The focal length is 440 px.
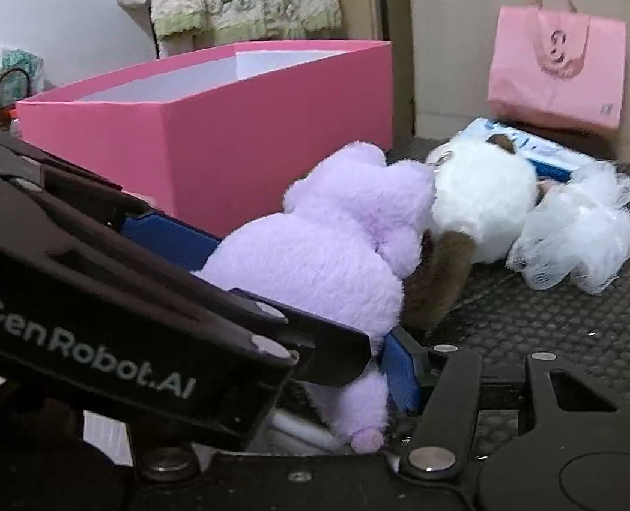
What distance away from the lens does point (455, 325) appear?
0.634 ft

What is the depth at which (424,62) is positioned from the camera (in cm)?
108.5

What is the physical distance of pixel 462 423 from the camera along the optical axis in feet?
0.224

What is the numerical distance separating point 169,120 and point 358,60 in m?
0.216

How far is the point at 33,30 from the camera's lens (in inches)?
45.08

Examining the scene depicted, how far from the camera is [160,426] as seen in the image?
0.230 ft

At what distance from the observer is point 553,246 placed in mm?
204

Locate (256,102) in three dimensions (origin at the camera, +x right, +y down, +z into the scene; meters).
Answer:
(-0.038, -0.101, 0.285)

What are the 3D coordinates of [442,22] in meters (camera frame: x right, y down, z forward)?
(0.333, -0.590, 1.001)

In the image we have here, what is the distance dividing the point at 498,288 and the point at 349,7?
127.6 cm

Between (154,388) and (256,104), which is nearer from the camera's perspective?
(154,388)

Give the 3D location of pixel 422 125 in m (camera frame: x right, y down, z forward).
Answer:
(0.299, -0.356, 1.180)

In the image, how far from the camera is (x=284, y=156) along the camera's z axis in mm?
327

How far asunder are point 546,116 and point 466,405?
960 millimetres

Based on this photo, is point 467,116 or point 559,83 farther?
point 467,116

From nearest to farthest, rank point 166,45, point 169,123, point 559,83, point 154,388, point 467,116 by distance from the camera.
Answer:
point 154,388, point 169,123, point 559,83, point 166,45, point 467,116

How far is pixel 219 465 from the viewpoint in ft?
0.189

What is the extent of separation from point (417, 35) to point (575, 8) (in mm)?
430

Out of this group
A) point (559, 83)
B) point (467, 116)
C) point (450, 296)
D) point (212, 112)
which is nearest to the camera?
point (450, 296)

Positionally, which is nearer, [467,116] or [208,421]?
[208,421]

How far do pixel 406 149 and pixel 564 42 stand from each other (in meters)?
0.675

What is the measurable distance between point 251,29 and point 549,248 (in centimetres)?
104.5

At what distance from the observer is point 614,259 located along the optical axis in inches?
7.76
